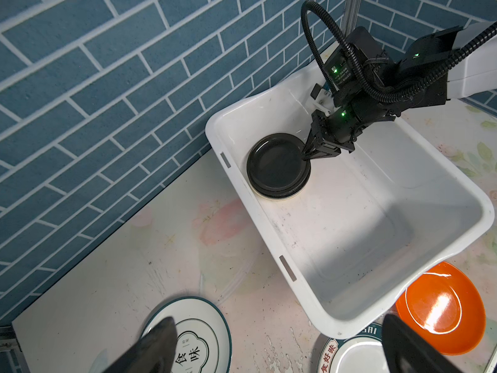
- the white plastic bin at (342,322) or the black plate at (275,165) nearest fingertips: the white plastic bin
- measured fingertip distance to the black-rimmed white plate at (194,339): 38.7 cm
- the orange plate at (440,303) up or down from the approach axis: down
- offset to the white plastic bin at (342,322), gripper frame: right 8.5 cm / down 15.7 cm / forward 11.3 cm
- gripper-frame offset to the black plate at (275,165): right 0.2 cm / down 6.1 cm / forward 42.7 cm
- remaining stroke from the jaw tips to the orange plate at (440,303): 20.6 cm
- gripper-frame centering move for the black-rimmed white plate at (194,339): left 15.2 cm / down 30.3 cm
